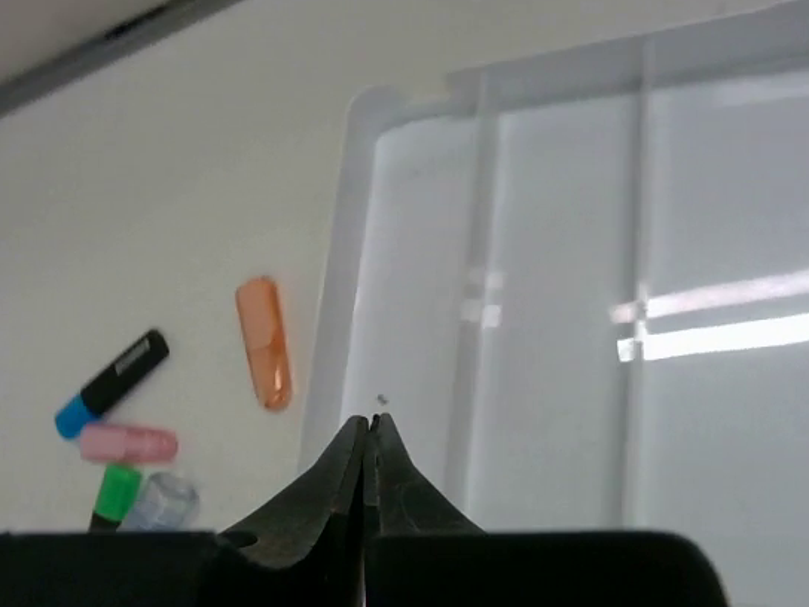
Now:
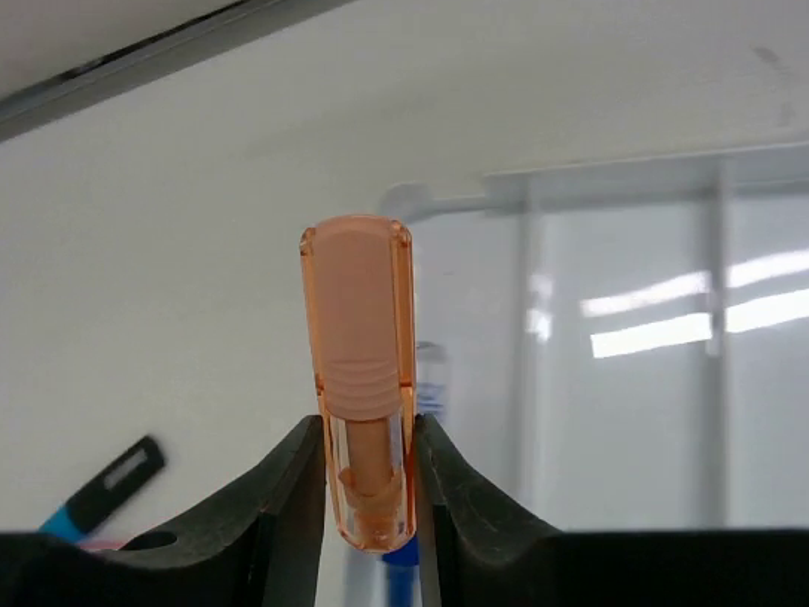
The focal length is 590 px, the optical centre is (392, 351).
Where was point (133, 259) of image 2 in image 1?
[152, 183]
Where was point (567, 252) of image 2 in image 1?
[516, 145]
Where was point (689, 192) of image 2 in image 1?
[620, 84]
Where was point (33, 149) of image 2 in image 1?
[76, 98]
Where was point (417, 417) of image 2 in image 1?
on the gripper
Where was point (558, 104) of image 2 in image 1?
[516, 22]
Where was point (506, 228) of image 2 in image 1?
[465, 136]
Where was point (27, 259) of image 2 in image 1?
[65, 190]
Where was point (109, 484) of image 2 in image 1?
[119, 371]
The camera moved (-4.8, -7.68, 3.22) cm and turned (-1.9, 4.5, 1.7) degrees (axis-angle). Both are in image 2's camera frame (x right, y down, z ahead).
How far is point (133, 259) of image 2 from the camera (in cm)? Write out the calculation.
In image 1: (152, 183)
Lens distortion: small
With the camera's turn undone = (152, 183) rotated by (1.9, -4.5, -1.7) degrees = (88, 163)
Shift in y = 163 - 259 = -96 px
Pixels from centre = 163 - 351 = -188 px
Depth = (focal length * move down - pixels from centre * move ahead) / shift = (590 * (-7.68) - (-188) * 3.22) / (-96) = (-4531.2 - (-605.36)) / (-96) = -3925.84 / (-96) = 40.9 cm
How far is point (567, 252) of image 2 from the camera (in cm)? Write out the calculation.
In image 1: (516, 145)
Lens distortion: small
With the camera's turn undone = (516, 145) rotated by (1.9, -4.5, -1.7) degrees = (463, 123)
Shift in y = 123 - 252 = -129 px
Pixels from centre = 123 - 351 = -228 px
Depth = (focal length * move down - pixels from centre * move ahead) / shift = (590 * (-7.68) - (-228) * 3.22) / (-129) = (-4531.2 - (-734.16)) / (-129) = -3797.04 / (-129) = 29.4 cm
